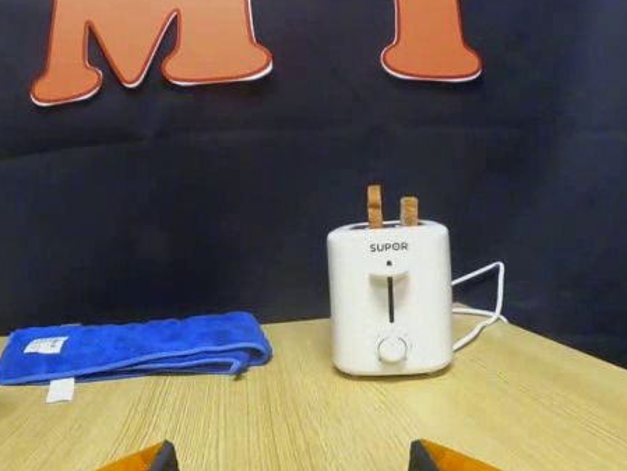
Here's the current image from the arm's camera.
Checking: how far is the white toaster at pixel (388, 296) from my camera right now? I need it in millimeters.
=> About 433mm.
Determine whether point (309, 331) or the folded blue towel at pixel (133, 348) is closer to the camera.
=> The folded blue towel at pixel (133, 348).
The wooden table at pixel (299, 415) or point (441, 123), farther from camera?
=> Point (441, 123).
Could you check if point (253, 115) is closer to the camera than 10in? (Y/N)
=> N.
